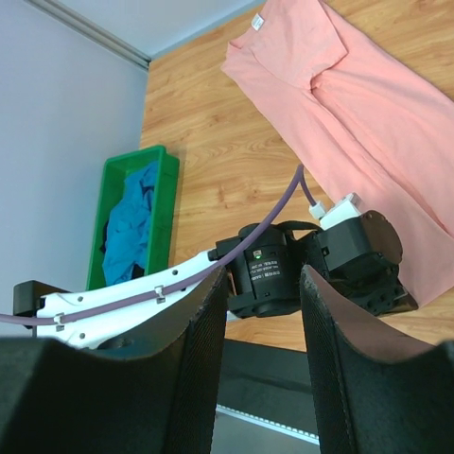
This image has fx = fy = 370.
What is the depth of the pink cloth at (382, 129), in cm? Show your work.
Physical size ≈ 22.1 cm
Edges: (319, 183), (434, 87)
Apparent size = sqrt((434 - 319)^2 + (183 - 87)^2) = 150 px
Depth = focal length * physical size / apparent size = 370 * 22.1 / 150 = 54.5 cm
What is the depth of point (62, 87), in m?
0.89
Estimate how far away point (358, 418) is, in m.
0.07
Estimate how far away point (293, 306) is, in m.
0.33
